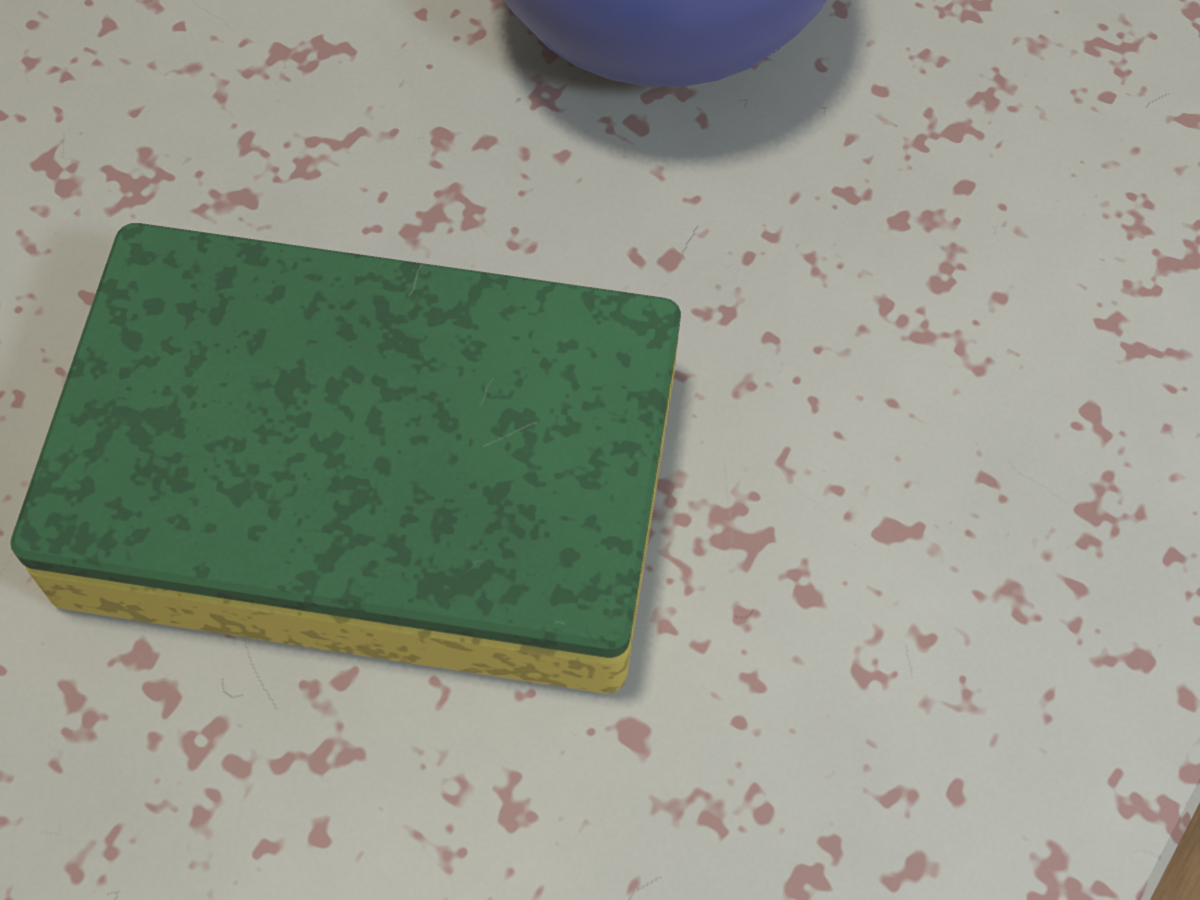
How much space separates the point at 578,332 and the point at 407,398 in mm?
31

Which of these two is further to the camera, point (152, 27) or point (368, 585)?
point (152, 27)

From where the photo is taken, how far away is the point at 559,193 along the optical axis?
12.57 inches

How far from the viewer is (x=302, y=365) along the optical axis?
0.274 metres

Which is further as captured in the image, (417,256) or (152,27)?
(152,27)

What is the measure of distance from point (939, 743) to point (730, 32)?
0.415 ft

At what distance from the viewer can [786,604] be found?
282 mm

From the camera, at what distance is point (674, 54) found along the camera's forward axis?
0.294m

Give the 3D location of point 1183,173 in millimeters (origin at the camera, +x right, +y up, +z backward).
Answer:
(113, 54, -324)

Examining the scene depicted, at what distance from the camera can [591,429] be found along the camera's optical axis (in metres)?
0.269

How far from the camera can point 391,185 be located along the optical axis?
1.048ft

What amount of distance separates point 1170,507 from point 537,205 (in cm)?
12.8

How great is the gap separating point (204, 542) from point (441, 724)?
0.048 meters

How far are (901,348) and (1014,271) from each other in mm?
28

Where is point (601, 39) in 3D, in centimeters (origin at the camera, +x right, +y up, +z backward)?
(0.0, 7.2, -29.3)

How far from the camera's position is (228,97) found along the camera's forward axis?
0.328m

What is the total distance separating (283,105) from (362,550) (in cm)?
11.1

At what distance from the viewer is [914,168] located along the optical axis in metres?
0.323

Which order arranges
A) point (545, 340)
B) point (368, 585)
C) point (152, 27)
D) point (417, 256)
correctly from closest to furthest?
point (368, 585), point (545, 340), point (417, 256), point (152, 27)

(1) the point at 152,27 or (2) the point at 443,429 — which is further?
(1) the point at 152,27

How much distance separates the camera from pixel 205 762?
0.268 meters

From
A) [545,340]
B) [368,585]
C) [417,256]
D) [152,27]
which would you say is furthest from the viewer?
[152,27]

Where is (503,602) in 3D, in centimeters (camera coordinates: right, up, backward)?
(-1.5, -2.3, -25.6)
